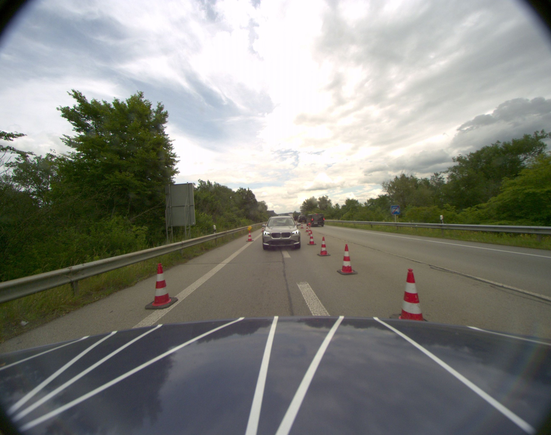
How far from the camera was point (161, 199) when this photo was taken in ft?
42.9

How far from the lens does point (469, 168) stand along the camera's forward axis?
4705 cm

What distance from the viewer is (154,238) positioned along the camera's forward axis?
10766 mm

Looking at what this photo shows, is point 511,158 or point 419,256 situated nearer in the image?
point 419,256

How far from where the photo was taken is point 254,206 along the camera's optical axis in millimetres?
45775

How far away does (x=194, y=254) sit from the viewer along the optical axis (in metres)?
9.03

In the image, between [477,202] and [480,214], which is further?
[477,202]

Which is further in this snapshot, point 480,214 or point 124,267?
point 480,214

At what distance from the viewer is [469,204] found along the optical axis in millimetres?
45058

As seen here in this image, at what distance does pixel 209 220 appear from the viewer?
17.3m

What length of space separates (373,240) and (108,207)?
16297 mm

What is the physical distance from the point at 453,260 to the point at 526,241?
6290 millimetres

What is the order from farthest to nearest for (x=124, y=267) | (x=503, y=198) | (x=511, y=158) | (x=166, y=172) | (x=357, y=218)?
(x=511, y=158) > (x=357, y=218) > (x=503, y=198) > (x=166, y=172) > (x=124, y=267)

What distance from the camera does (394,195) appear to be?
42.7m

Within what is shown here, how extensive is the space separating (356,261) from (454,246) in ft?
19.3

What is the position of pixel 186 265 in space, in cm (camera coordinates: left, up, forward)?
(331, -169, 712)

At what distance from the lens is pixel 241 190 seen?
4611 cm

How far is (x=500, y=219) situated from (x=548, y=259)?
8.07 m

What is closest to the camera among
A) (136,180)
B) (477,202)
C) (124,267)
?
(124,267)

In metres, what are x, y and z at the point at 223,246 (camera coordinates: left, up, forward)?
(3.29, -1.66, 11.92)

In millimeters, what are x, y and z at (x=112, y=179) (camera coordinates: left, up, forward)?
(7825, 1919, 9231)

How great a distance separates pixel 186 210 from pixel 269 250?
539 cm

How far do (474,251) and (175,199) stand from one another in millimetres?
14205
